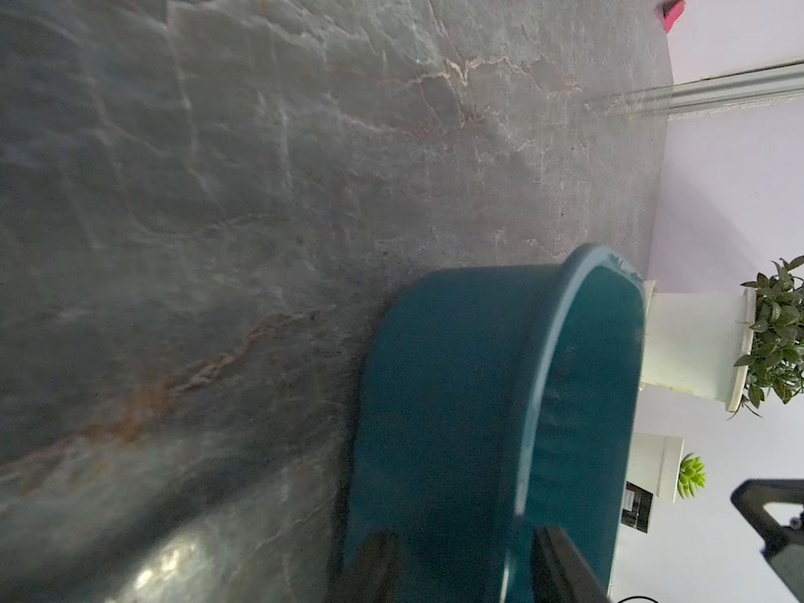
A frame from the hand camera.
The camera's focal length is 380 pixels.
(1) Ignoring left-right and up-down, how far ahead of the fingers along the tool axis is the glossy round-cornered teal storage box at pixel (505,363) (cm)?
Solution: 2.0
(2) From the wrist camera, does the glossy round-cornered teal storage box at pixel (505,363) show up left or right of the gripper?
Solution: right
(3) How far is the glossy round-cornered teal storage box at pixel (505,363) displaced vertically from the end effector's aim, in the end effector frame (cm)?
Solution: 3.8 up
